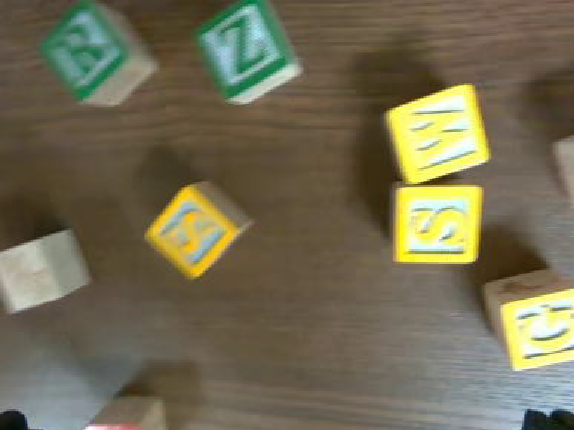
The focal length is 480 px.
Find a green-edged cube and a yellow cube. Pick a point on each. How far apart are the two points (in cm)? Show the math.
Green-edged cube: pixel (94, 51), depth ≈ 19.9 cm
Yellow cube: pixel (436, 132), depth ≈ 18.2 cm
Offset across the image ≈ 14.1 cm
Depth offset = 19.9 - 18.2 = 1.7 cm
Straight-line distance = √(offset across the image² + depth offset²) = √(14.1² + 1.7²) = 14.2 cm
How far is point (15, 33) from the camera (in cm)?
23.5
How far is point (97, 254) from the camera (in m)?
0.26
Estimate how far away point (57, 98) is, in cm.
24.0
